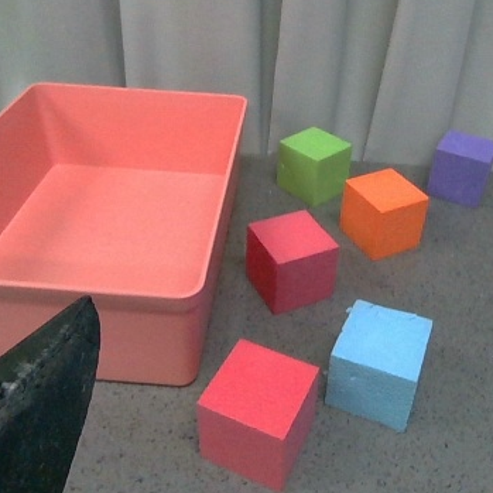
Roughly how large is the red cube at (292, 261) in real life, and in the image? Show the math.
True size ≈ 8.1 cm
Endpoints: (281, 215), (303, 304)
Apparent size = sqrt((303 - 281)^2 + (304 - 215)^2) = 92 px
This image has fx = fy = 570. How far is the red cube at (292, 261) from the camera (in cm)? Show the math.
Depth = focal length * true size / apparent size = 570 * 8.1 / 92 = 50.2 cm
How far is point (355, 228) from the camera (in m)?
0.578
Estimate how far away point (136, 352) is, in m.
0.393
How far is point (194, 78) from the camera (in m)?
0.689
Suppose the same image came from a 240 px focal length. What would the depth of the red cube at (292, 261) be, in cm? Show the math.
Depth = focal length * true size / apparent size = 240 * 8.1 / 92 = 21.1 cm
